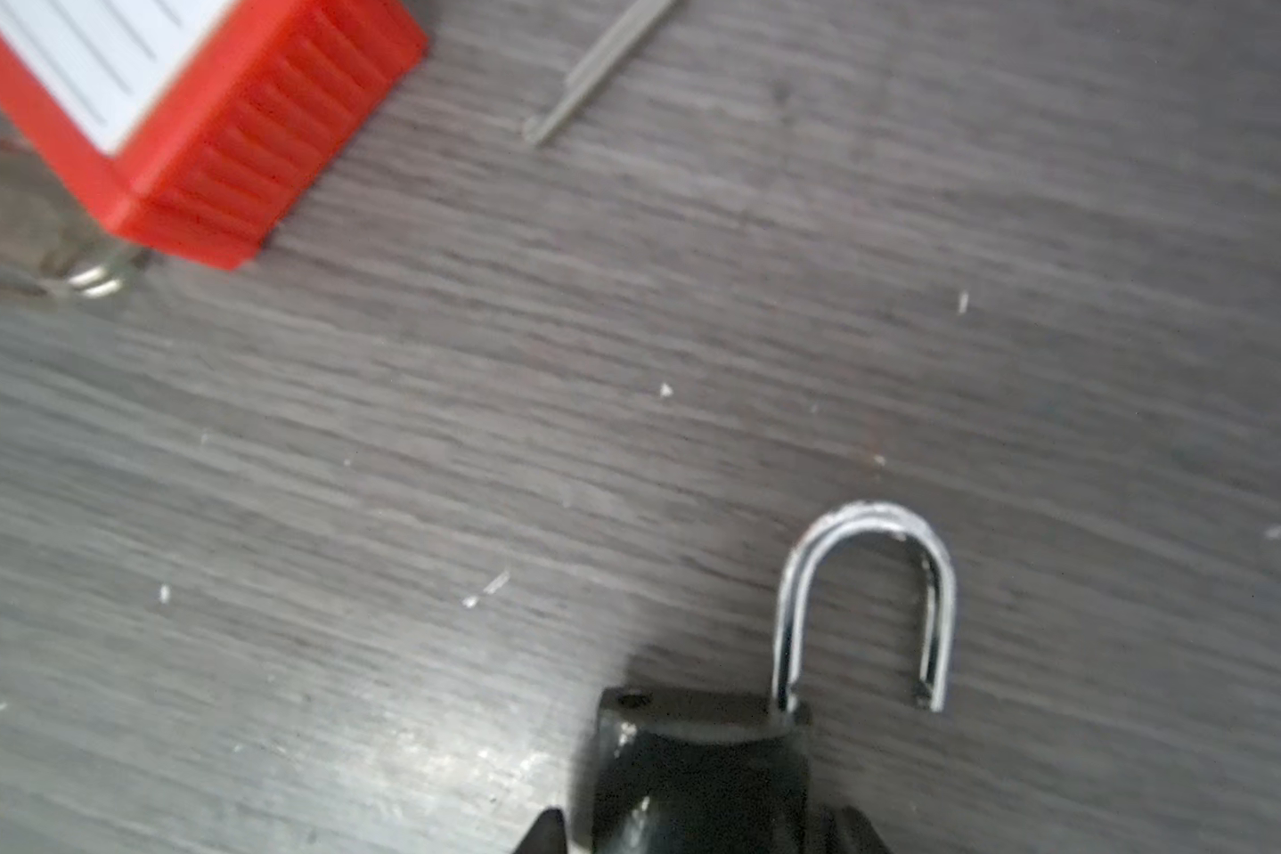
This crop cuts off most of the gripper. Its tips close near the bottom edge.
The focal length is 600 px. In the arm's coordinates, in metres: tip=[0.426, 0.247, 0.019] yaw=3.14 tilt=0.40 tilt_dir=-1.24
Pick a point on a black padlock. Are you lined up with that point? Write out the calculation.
Black padlock: pixel (700, 781)
Where the gripper would land: (696, 838)
Offset right in the picture ~ 0.002 m
Offset up in the picture ~ 0.014 m
Picture right, in the arm's axes = (cos(yaw), sin(yaw)) = (cos(3.14), sin(3.14)) = (-1.000, 0.002)
Picture up, in the arm's axes = (-sin(yaw), cos(yaw)) = (-0.002, -1.000)
Move = offset right * picture right + offset up * picture up = 0.002 * (-1.000, 0.002) + 0.014 * (-0.002, -1.000) = (-0.002, -0.014) m
Target = tip + move = (0.426, 0.247) + (-0.002, -0.014) = (0.424, 0.233) m
Length of the move = sqrt((-0.002)**2 + (-0.014)**2) = 0.014 m
Lined up (within 0.02 m)? 0.014 < 0.02, so yes
